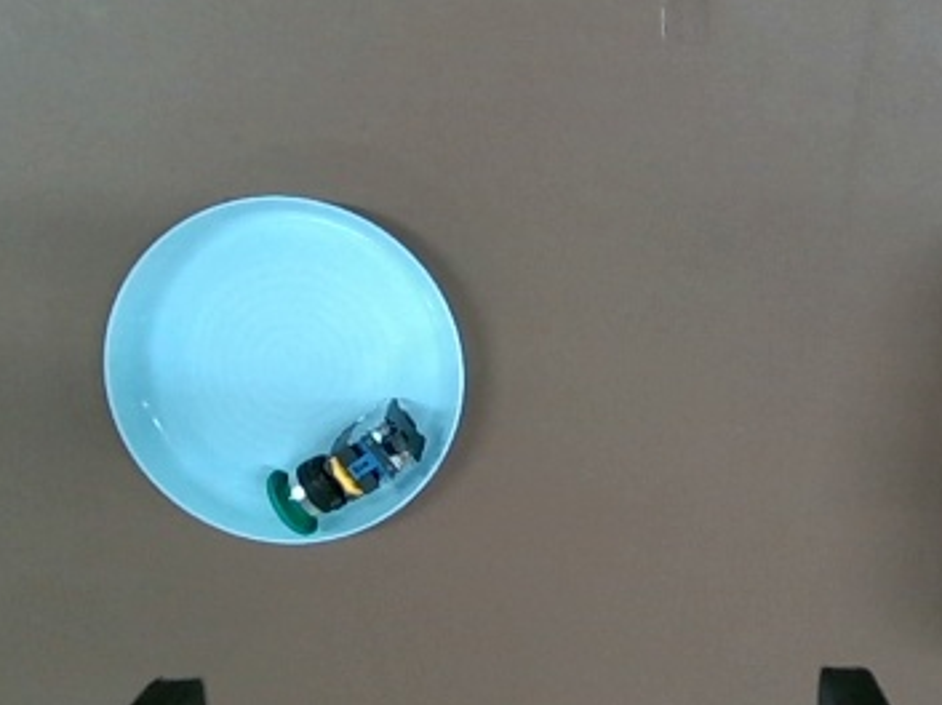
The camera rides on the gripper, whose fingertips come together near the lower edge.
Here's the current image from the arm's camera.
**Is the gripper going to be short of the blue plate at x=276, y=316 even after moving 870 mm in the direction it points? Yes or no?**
no

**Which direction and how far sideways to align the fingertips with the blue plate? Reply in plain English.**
Approximately 153 mm left.

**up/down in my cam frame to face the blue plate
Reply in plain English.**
Up, in its own frame.

